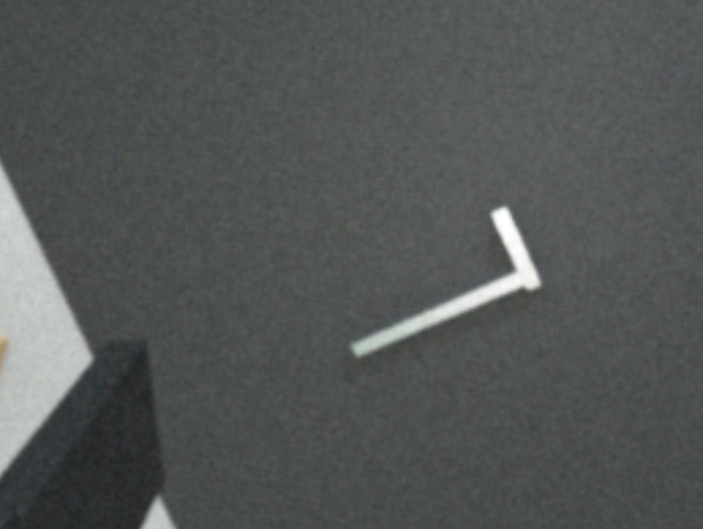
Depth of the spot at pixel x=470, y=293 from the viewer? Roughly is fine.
The camera is 17 cm from the spot at pixel x=470, y=293.

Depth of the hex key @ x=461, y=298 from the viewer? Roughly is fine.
The camera is 17 cm from the hex key @ x=461, y=298.

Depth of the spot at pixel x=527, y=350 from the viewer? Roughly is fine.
The camera is 17 cm from the spot at pixel x=527, y=350.

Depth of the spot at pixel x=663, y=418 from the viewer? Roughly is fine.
The camera is 17 cm from the spot at pixel x=663, y=418.

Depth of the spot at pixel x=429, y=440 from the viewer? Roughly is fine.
The camera is 18 cm from the spot at pixel x=429, y=440.

